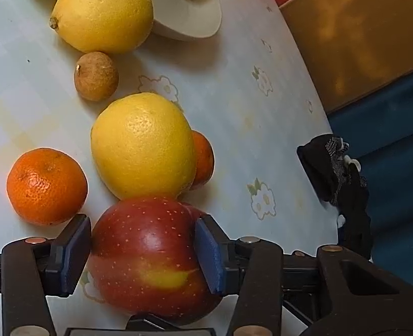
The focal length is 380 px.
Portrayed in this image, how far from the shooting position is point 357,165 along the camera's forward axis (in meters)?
0.580

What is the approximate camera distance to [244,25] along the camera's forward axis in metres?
0.481

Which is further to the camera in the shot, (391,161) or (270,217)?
(391,161)

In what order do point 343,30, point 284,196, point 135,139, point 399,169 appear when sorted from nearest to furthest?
1. point 135,139
2. point 284,196
3. point 399,169
4. point 343,30

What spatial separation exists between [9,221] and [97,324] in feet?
0.217

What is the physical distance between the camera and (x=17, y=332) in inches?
2.32

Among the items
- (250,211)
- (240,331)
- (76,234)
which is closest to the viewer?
(240,331)

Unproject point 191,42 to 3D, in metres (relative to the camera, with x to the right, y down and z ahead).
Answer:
(-0.012, -0.119, 0.348)

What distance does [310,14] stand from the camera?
836mm

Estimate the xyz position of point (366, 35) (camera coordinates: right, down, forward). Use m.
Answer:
(0.401, -0.306, 0.830)

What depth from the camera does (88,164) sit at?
204 mm

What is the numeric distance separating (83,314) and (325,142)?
39.9 cm

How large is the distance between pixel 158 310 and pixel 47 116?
11.8cm

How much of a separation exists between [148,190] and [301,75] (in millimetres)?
487

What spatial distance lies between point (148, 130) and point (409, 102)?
84.8 cm

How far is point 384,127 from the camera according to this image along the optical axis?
85.5cm

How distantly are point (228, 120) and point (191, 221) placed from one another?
205 mm

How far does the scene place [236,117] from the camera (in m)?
0.362

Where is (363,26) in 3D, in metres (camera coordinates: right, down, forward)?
(0.390, -0.326, 0.817)

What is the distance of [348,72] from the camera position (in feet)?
2.968

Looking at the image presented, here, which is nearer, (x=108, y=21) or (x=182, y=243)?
(x=182, y=243)

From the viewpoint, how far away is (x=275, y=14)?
2.106 ft

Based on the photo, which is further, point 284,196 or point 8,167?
point 284,196
